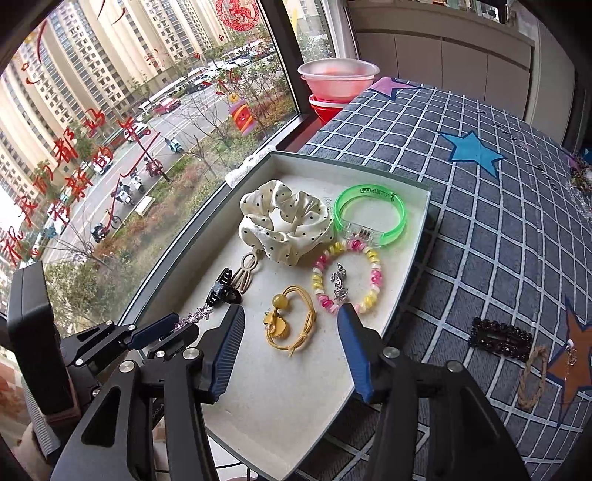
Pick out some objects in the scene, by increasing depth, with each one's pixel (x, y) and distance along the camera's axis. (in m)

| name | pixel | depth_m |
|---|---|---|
| white shallow box | [274, 407] | 0.160 |
| yellow hair tie | [276, 326] | 0.190 |
| silver charm | [338, 278] | 0.203 |
| green plastic wristband | [369, 235] | 0.203 |
| black hair claw clip | [221, 291] | 0.210 |
| colorful beaded bracelet | [334, 250] | 0.216 |
| white polka dot scrunchie | [306, 223] | 0.224 |
| beige hair tie | [241, 279] | 0.228 |
| pink plastic basin | [341, 80] | 0.768 |

